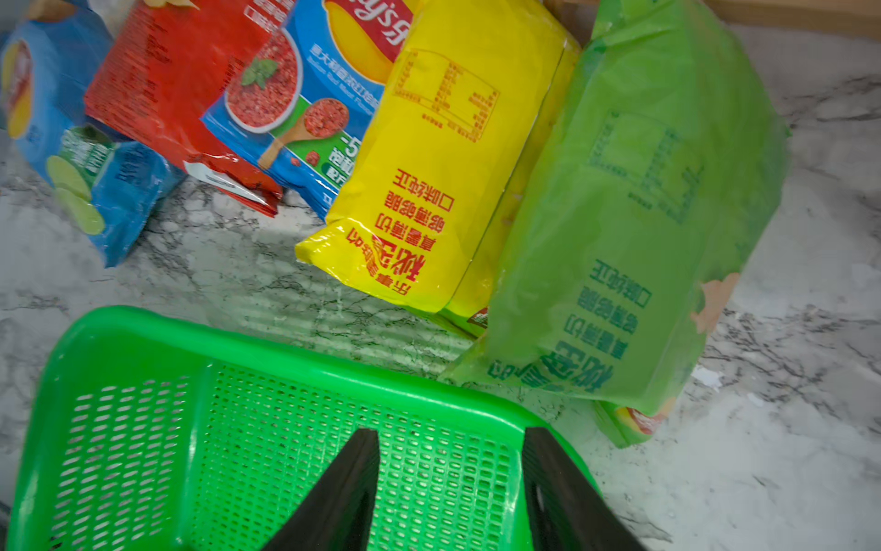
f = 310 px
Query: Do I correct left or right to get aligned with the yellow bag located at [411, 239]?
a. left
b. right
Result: a
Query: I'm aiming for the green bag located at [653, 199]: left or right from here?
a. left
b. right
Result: b
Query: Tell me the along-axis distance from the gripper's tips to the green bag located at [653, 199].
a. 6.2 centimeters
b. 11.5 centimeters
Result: a
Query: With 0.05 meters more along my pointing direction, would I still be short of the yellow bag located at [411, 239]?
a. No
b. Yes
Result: b
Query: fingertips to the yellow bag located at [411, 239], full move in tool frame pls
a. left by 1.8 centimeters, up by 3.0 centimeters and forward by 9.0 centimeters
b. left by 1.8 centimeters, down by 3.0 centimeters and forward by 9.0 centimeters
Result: a
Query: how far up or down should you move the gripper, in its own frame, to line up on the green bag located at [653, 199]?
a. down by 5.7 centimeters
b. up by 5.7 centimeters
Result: b
